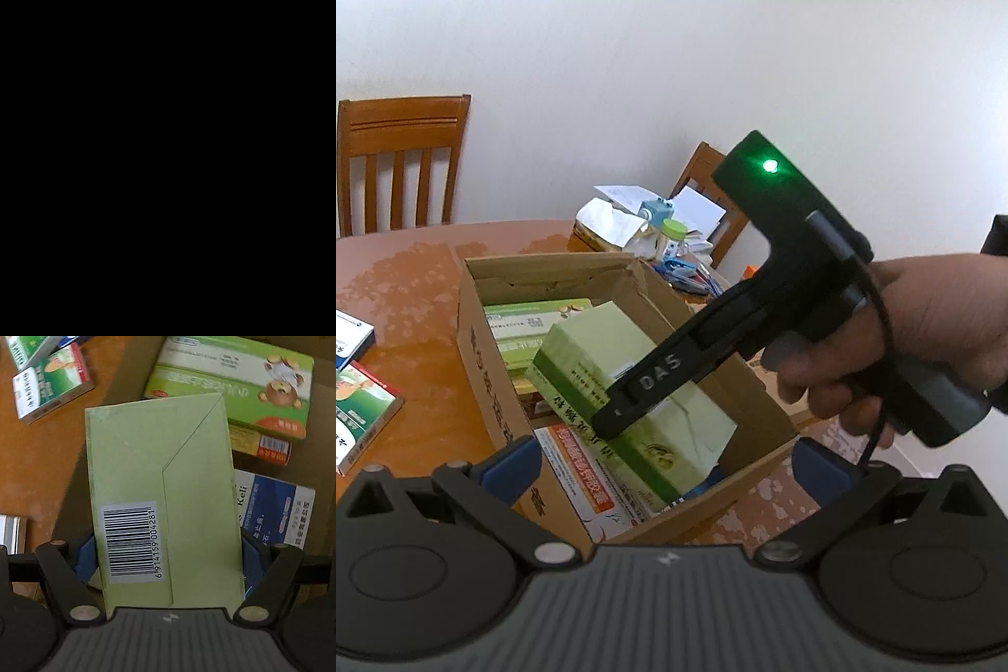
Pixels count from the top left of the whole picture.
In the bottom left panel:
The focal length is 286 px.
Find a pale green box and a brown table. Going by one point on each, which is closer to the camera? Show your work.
Pale green box: at (157, 462), depth ~ 11.2 cm
Brown table: at (27, 450), depth ~ 31.3 cm
Compare the depths: 11.2 < 31.3
Closer: pale green box
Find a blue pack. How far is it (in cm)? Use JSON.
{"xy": [276, 508], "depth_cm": 22.6}
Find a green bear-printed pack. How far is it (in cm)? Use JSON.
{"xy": [230, 381], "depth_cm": 24.7}
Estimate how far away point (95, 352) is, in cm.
33.7
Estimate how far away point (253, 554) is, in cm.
10.2
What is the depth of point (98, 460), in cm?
11.4
